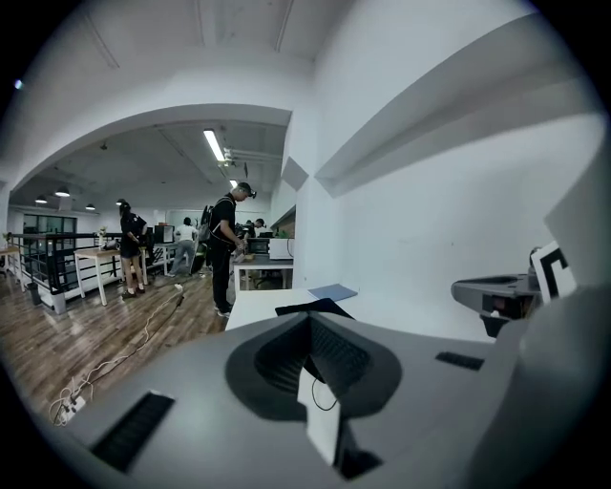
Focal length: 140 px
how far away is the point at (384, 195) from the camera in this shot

21.5 inches

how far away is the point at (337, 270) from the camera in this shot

35.6 inches

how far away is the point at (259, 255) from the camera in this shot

72.6 inches

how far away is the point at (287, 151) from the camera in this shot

38.2 inches

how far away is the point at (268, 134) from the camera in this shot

93.7 inches

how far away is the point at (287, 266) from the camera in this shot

59.3 inches

